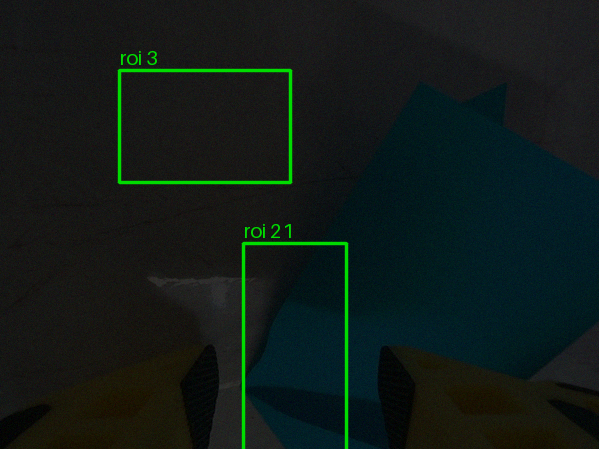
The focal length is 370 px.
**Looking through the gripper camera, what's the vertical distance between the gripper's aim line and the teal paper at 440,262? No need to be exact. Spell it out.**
one centimetre up

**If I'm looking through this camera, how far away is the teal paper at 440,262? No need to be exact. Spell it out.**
twelve centimetres

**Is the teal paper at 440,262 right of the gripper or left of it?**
right

